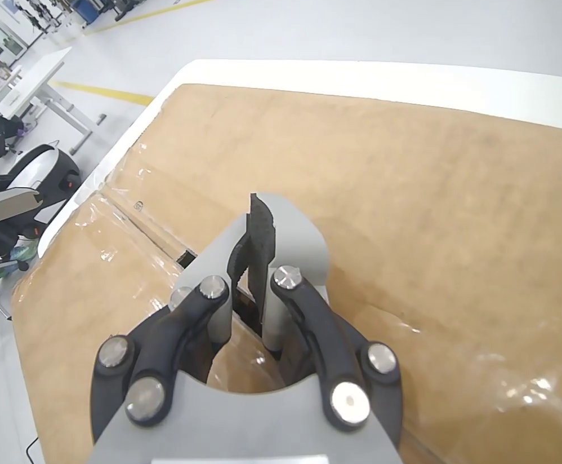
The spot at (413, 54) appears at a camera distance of one hundred eighteen centimetres.
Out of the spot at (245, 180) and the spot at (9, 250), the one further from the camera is the spot at (9, 250).
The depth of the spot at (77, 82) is three hundred twenty-three centimetres.
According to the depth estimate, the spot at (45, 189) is one hundred sixty-two centimetres from the camera.
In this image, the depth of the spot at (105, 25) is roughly four hundred five centimetres.
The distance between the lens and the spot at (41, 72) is one hundred forty-three centimetres.
